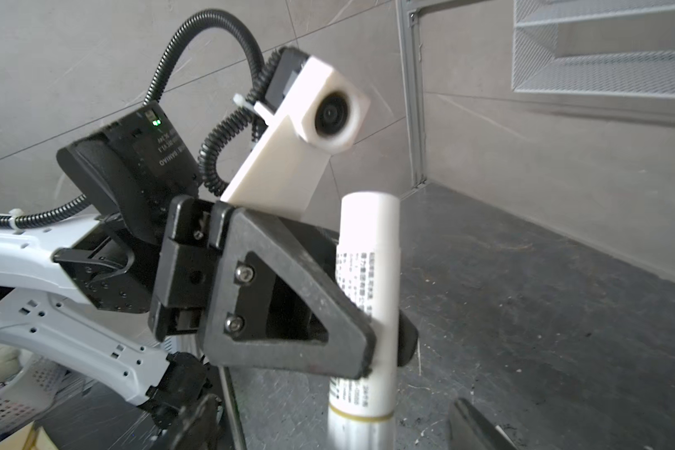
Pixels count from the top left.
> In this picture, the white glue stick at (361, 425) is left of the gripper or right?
Right, judging by the image.
